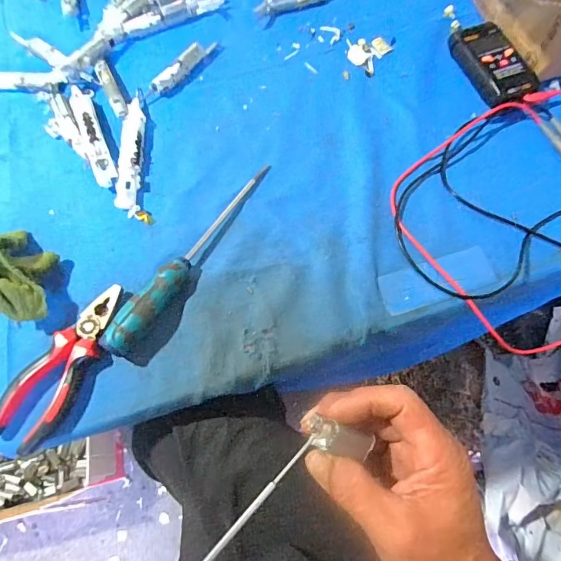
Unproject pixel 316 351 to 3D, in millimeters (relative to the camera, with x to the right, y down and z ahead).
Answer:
(34, 66, 384)

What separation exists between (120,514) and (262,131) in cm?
88.1

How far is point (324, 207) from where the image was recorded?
438 millimetres

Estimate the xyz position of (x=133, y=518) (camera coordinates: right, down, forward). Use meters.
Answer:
(-0.323, 0.525, 0.907)

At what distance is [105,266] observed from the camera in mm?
424

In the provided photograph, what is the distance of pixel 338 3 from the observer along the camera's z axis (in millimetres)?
548

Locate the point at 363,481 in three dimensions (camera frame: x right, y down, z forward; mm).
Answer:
(48, 117, 240)

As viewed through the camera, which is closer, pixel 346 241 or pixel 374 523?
pixel 374 523

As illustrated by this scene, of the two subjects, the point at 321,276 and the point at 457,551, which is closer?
the point at 457,551

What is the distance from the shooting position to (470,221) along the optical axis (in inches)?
16.85

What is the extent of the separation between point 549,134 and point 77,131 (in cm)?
52.7

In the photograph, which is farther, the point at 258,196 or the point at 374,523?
the point at 258,196

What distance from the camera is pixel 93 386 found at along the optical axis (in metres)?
0.376

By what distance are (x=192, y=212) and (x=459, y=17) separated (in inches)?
16.69

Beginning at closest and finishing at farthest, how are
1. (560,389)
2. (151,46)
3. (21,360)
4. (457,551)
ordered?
(457,551) → (21,360) → (151,46) → (560,389)

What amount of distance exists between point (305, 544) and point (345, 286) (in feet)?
0.762

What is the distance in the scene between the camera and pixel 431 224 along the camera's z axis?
425 mm

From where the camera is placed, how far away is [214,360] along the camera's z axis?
38.1 centimetres

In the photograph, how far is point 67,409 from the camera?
36.2 centimetres

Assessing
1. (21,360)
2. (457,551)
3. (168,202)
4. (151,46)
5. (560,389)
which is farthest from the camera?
(560,389)

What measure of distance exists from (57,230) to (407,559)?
1.398 ft

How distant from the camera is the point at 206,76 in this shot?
0.508 meters

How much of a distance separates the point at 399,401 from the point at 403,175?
11.06 inches
